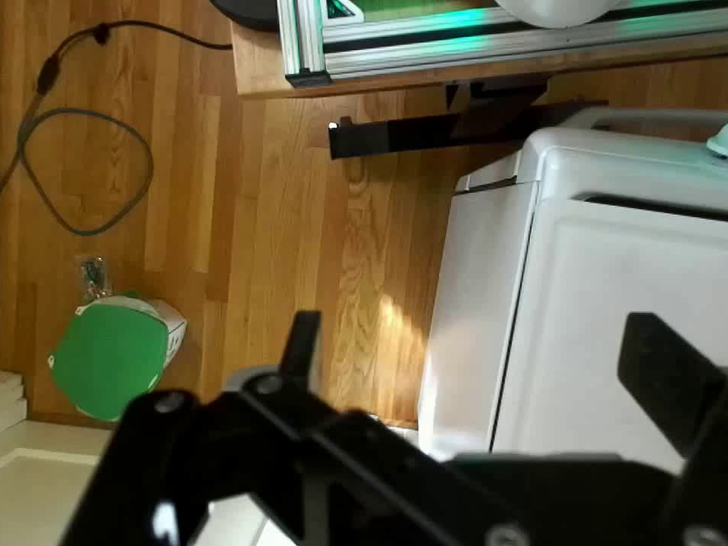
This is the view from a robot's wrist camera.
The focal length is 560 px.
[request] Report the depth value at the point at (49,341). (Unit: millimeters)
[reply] Looks like 1415 millimeters.
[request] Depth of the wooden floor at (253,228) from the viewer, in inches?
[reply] I'd estimate 53.3 inches.
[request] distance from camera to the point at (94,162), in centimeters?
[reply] It's roughly 135.6 centimeters from the lens.
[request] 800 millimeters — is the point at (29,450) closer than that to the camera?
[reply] no
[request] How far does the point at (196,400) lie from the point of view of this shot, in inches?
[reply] Looks like 4.3 inches.
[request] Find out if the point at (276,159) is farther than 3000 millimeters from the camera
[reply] no
